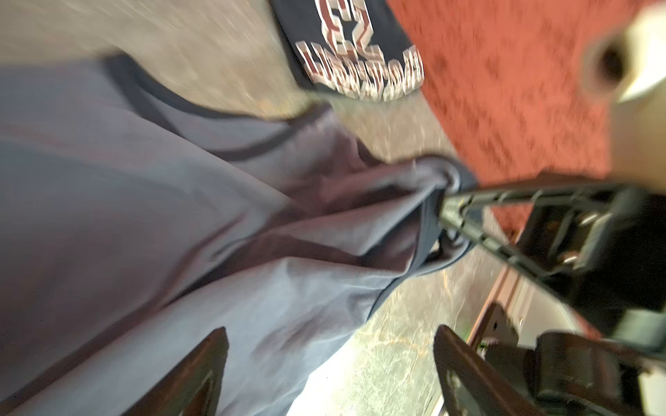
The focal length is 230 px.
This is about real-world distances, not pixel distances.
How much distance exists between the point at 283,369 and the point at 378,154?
30.2 cm

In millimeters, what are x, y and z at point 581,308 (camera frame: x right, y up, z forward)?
(133, -50, 124)

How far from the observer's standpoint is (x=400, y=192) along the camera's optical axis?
170mm

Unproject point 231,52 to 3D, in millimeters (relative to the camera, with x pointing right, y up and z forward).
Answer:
(-129, 188, 305)

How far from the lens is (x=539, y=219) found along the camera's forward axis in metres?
0.144

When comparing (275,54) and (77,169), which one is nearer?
(77,169)

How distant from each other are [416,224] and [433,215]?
12 millimetres

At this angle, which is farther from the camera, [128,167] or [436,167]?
[128,167]

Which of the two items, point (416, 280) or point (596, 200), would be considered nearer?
point (596, 200)

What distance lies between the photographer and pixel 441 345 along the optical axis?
0.089m

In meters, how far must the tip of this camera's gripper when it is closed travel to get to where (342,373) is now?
0.199

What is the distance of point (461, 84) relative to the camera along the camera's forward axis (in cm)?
50.6

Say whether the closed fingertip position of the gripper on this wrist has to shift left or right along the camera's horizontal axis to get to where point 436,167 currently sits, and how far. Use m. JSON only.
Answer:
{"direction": "right", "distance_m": 0.071}

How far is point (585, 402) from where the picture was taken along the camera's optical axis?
23.0 cm

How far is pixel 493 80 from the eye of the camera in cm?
46.5

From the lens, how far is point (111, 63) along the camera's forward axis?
0.765 ft

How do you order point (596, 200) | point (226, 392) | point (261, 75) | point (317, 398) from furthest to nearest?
point (261, 75), point (317, 398), point (226, 392), point (596, 200)

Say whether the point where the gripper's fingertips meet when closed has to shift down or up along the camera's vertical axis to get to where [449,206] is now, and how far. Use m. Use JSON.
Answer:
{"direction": "up", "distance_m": 0.051}

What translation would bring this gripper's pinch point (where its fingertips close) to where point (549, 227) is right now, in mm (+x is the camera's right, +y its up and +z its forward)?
(131, 39, 45)

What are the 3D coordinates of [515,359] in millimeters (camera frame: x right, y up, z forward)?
(228, -176, 288)

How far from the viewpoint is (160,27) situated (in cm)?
26.9

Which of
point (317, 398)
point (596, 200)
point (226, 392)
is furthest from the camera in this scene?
point (317, 398)

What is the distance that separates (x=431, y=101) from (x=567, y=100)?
0.791 feet

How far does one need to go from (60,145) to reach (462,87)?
634 mm

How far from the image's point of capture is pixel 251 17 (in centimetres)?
33.9

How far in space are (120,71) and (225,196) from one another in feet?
0.508

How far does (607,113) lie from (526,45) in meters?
0.165
